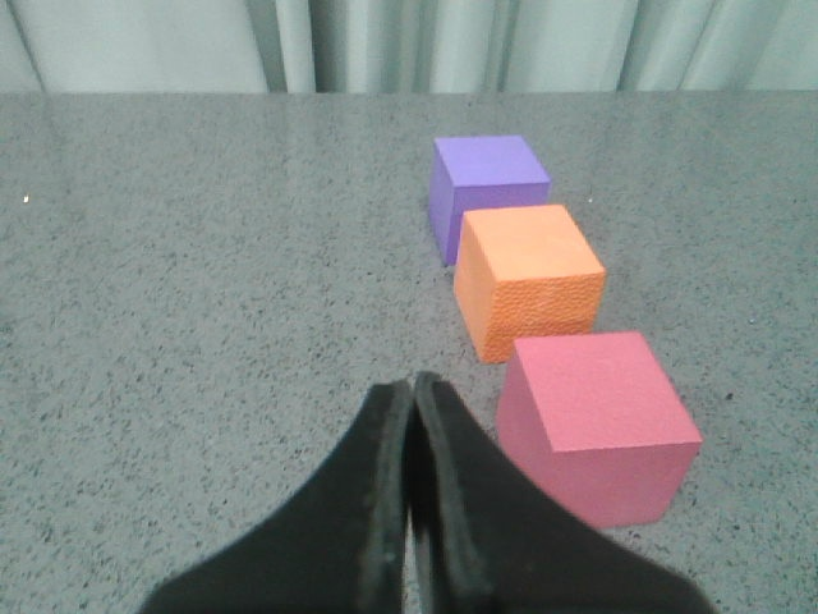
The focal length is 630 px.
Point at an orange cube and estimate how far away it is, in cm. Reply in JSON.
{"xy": [529, 275], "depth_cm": 30.9}
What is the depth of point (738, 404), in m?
0.329
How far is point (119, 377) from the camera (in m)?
0.321
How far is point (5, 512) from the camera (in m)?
0.263
